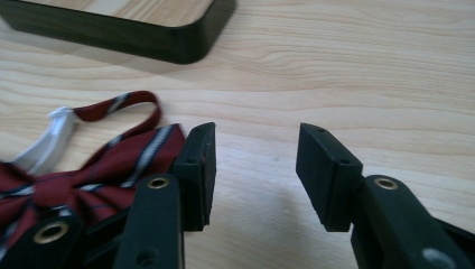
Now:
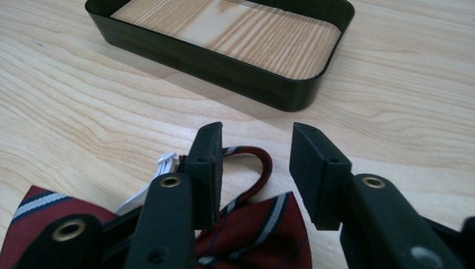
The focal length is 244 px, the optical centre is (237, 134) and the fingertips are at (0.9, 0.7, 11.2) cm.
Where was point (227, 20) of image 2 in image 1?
out of view
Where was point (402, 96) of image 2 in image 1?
[288, 39]
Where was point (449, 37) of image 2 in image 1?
out of view
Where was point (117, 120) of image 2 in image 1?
[19, 95]
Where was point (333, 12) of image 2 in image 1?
out of view
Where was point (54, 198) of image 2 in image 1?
out of view
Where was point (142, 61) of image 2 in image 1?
[48, 41]
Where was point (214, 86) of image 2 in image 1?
[118, 54]
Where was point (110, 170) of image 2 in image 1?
[9, 138]
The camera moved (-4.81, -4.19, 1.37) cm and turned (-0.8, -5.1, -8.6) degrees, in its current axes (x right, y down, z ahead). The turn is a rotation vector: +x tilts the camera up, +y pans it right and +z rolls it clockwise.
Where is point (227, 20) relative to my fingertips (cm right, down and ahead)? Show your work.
Same point in image 1: out of view, so can't triangulate
Depth ≈ 20.7 cm
Right of the camera = (x - centre x) × depth / focal length = (227 - 237) × 20.7 / 244 = -0.8 cm
Down from the camera = (y - centre y) × depth / focal length = (20 - 134) × 20.7 / 244 = -9.7 cm
Offset = (right, down, depth) - fingertips = (-0.8, -9.7, 20.7) - (0.9, 0.7, 11.2) = (-1.7, -10.4, 9.5) cm
Between the fingers? no
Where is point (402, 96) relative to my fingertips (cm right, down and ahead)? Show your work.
Same point in image 1: (288, 39)
Lens distortion: small
Without the rotation = (288, 39) rotated by (0.8, 5.1, 8.6) degrees = (326, 43)
Shift in x = 326 - 402 = -76 px
Pixels from centre = 326 - 237 = 89 px
Depth = (focal length × move right - pixels from centre × move ahead) / shift = (244 × (-4.81) - 89 × 1.37) / (-76) = (-1173.64 - 121.93) / (-76) = -1295.57 / (-76) = 17.0 cm
Right of the camera = (x - centre x) × depth / focal length = (402 - 237) × 17.0 / 244 = 11.5 cm
Down from the camera = (y - centre y) × depth / focal length = (96 - 134) × 17.0 / 244 = -2.6 cm
Offset = (right, down, depth) - fingertips = (11.5, -2.6, 17.0) - (0.9, 0.7, 11.2) = (10.6, -3.3, 5.8) cm
Between the fingers? no
